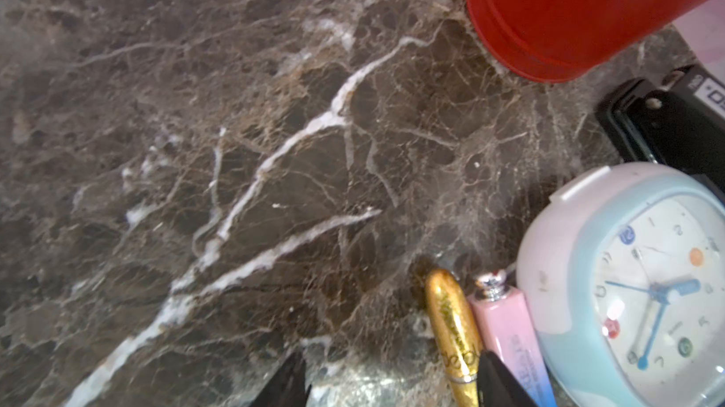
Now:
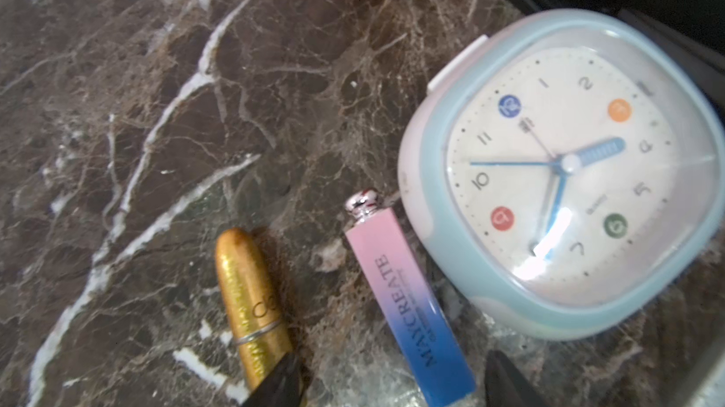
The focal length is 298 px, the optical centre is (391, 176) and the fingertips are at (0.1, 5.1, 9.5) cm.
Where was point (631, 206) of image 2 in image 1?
[695, 333]
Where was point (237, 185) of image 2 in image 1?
[353, 236]
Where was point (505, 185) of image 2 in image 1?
[616, 299]
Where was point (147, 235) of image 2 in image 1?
[245, 270]
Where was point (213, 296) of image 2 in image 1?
[310, 347]
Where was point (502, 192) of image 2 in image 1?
[613, 305]
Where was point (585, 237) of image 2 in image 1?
[665, 352]
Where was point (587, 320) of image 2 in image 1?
out of view
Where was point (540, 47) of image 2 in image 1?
[663, 198]
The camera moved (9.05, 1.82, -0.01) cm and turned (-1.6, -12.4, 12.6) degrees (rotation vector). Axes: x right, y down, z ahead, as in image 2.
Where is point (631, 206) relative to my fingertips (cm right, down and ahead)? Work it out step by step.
Same point in image 1: (695, 333)
Lens distortion: small
With the camera's turn undone = (695, 333) rotated by (1.6, 12.4, -12.6) degrees = (901, 272)
Disparity in x = 901 - 631 = 270 px
Pixels from centre = 901 - 391 = 510 px
Depth = (focal length * move right - pixels from centre * move ahead) / disparity = (298 * 9.05 - 510 * (-0.01)) / 270 = (2696.9 - (-5.1)) / 270 = 2702 / 270 = 10.0 cm
Right of the camera = (x - centre x) * depth / focal length = (631 - 391) * 10.0 / 298 = 8.1 cm
Down from the camera = (y - centre y) * depth / focal length = (206 - 176) * 10.0 / 298 = 1.0 cm
Offset = (right, down, depth) - fingertips = (8.1, 1.0, 10.0) - (0.1, 5.1, 9.5) = (8.0, -4.1, 0.5) cm
Would closing now pinch that exact spot? no
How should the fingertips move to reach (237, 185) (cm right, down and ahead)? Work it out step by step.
Same point in image 1: (353, 236)
Lens distortion: small
With the camera's turn undone = (353, 236) rotated by (1.6, 12.4, -12.6) degrees = (430, 227)
Disparity in x = 430 - 237 = 193 px
Pixels from centre = 430 - 391 = 39 px
Depth = (focal length * move right - pixels from centre * move ahead) / disparity = (298 * 9.05 - 39 * (-0.01)) / 193 = (2696.9 - (-0.39)) / 193 = 2697.29 / 193 = 14.0 cm
Right of the camera = (x - centre x) * depth / focal length = (237 - 391) * 14.0 / 298 = -7.2 cm
Down from the camera = (y - centre y) * depth / focal length = (185 - 176) * 14.0 / 298 = 0.4 cm
Offset = (right, down, depth) - fingertips = (-7.2, 0.4, 14.0) - (0.1, 5.1, 9.5) = (-7.3, -4.7, 4.5) cm
Would closing now pinch that exact spot? no
